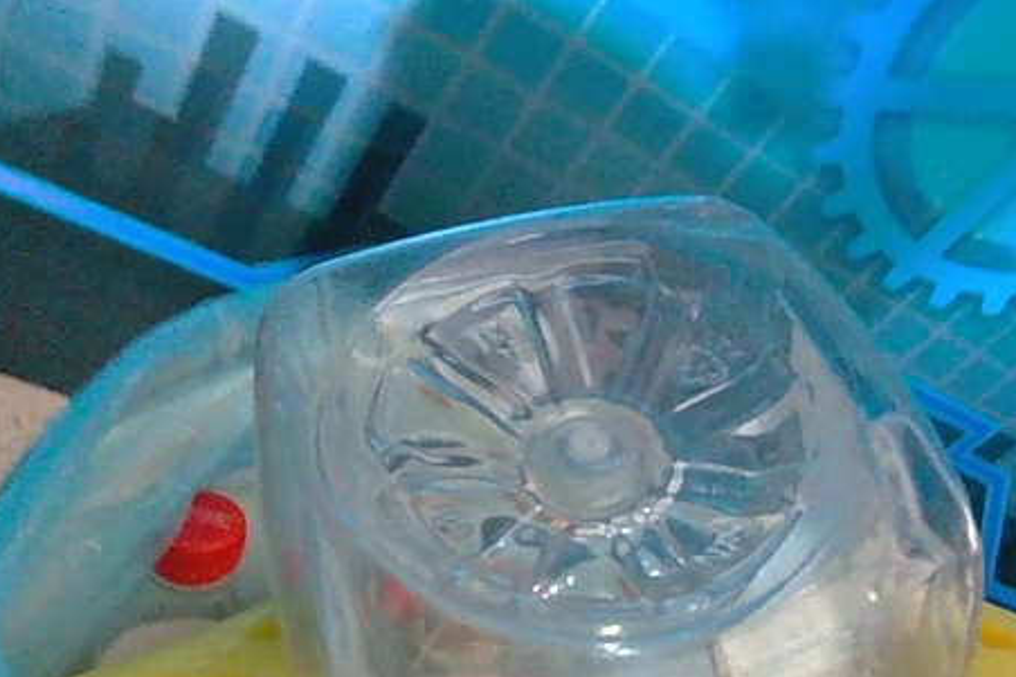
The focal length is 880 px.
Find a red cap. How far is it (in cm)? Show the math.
Location: (205, 552)
Edge pixels: (180, 529), (239, 563)
Apparent size = √((239 − 180)² + (563 − 529)²) = 68 px
Physical size ≈ 2.3 cm
Depth = focal length × physical size / apparent size = 880 × 2.3 / 68 = 29.8 cm
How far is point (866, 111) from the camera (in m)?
0.45
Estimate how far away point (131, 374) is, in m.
0.23
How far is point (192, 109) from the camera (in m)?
0.43
